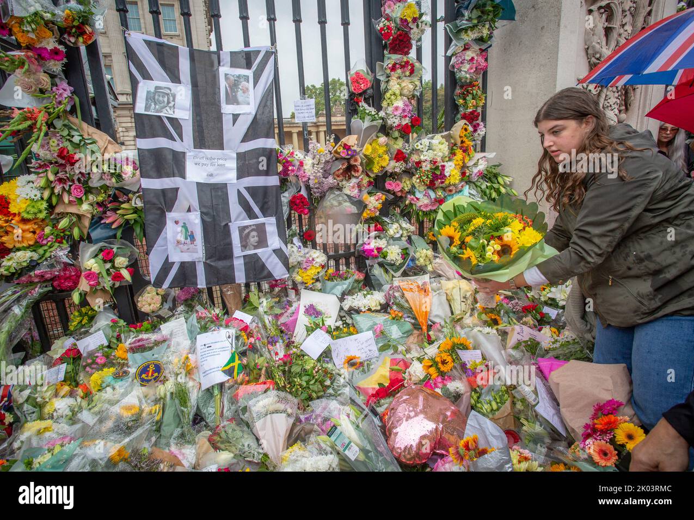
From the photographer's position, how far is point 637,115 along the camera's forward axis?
4.79 metres

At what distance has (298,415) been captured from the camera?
6.79ft

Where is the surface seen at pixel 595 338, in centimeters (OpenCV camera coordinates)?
(142, 45, 209)

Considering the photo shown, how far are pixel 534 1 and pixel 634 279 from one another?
143 inches

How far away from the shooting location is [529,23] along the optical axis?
3.93 meters

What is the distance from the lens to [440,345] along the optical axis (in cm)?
240

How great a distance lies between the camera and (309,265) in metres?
3.17

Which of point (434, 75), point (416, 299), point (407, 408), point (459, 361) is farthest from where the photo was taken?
point (434, 75)

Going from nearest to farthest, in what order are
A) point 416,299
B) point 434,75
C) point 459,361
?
point 459,361
point 416,299
point 434,75

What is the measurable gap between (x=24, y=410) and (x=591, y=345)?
3480 mm

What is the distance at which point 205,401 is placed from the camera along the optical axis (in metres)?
2.17

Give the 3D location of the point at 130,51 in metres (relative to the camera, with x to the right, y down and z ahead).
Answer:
(-1.44, -1.39, 2.42)

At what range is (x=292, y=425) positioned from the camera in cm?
196

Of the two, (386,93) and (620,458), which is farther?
(386,93)

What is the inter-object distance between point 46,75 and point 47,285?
1.43 m

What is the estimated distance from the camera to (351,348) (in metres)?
2.65

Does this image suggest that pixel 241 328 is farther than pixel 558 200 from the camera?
Yes

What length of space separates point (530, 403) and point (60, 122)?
3.39m

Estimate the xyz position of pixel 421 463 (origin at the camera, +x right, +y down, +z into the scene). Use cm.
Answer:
(36, 99, 178)

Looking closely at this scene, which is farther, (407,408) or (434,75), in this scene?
(434,75)

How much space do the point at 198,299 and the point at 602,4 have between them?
16.5ft

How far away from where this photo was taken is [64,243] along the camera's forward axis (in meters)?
2.58

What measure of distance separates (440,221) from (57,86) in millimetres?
2667
